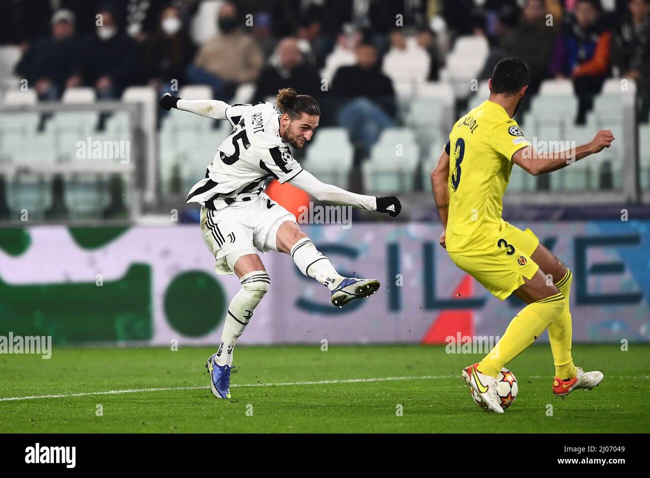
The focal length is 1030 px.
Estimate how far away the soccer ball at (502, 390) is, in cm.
643.8
